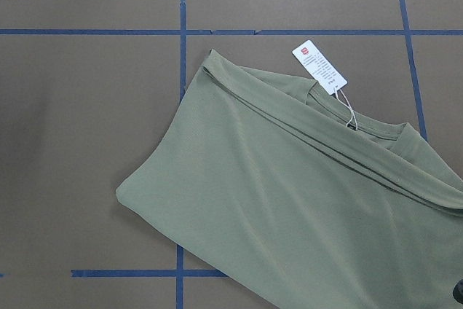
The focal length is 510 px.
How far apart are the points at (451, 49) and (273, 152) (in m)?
0.375
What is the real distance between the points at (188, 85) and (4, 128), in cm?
31.0
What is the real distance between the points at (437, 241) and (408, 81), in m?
0.262
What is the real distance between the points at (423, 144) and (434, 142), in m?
0.022
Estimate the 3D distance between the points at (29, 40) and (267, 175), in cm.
46.9
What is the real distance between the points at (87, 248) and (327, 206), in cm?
37.1
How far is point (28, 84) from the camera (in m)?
0.861
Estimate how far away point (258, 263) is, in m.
0.745
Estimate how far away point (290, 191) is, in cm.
79.0
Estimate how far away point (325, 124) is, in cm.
82.4
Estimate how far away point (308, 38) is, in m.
0.897
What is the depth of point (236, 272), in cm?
74.4
